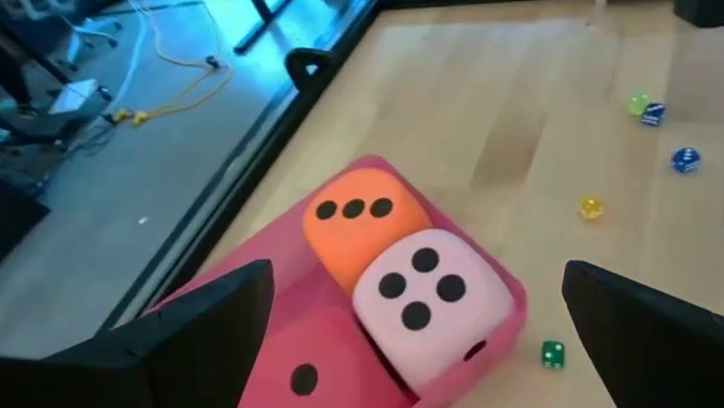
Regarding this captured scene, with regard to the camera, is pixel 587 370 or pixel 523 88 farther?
pixel 523 88

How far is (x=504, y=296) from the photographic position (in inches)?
9.68

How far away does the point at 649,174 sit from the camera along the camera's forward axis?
14.15 inches

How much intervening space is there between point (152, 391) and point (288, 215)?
0.995 ft

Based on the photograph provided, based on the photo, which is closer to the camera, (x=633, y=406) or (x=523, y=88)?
(x=633, y=406)

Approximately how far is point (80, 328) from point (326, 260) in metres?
1.616

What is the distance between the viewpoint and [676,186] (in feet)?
1.126

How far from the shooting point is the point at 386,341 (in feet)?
0.821

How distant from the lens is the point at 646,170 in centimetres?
36.3

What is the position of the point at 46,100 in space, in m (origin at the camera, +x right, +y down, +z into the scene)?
(-2.065, -0.675, 2.684)

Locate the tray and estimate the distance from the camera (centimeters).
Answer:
(300, 278), 40.0 centimeters

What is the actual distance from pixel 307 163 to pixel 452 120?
194mm

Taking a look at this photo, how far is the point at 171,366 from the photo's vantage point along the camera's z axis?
0.065m

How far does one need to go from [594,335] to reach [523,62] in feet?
1.664

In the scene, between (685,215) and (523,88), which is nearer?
(685,215)

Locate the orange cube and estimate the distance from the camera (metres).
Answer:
(365,220), 0.307 metres

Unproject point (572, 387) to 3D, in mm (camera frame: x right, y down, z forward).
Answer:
(147, 128, 269)

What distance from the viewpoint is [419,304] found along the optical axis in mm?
253

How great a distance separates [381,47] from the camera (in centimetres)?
66.0
